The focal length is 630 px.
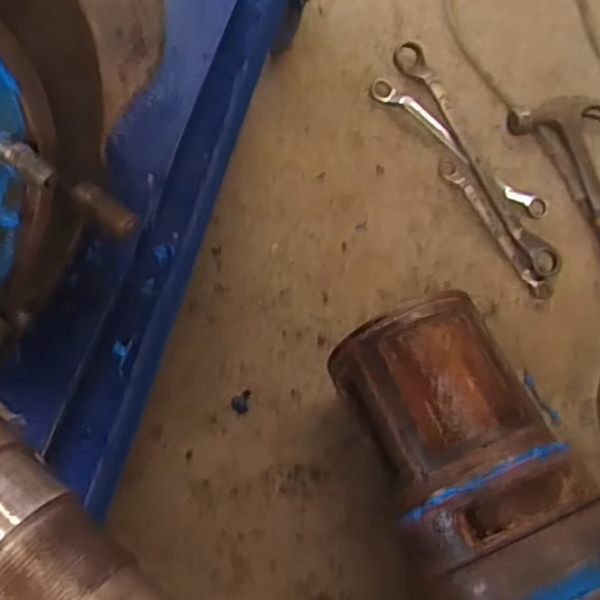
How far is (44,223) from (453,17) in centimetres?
64.7

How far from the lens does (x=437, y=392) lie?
541mm

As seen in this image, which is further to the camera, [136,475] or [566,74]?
[566,74]

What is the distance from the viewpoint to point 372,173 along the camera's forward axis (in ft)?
2.423

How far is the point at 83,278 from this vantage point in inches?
18.24

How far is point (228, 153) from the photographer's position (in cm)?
53.3

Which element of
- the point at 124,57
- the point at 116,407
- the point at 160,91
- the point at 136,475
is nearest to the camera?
the point at 124,57

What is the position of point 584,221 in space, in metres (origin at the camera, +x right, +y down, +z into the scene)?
(0.324, -0.090, 0.716)

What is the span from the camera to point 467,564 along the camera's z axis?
0.465m

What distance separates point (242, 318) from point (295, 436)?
0.140 meters

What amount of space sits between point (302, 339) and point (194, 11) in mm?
338

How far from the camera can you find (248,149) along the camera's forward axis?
2.443ft

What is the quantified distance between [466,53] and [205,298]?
441 millimetres

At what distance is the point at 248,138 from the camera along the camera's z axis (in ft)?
2.462

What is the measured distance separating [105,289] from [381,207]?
0.370 metres

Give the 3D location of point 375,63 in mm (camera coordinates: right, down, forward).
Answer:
(92, -290, 773)

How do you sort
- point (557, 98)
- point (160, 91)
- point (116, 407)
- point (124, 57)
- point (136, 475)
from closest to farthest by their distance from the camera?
point (124, 57) → point (116, 407) → point (160, 91) → point (136, 475) → point (557, 98)

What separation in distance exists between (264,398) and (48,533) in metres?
0.491

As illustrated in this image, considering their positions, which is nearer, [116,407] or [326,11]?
[116,407]

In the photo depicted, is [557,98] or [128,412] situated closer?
[128,412]

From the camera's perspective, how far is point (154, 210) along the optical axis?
0.482m

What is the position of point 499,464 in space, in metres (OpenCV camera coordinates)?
(0.154, 0.127, 0.487)

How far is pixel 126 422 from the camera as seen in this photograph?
1.547ft
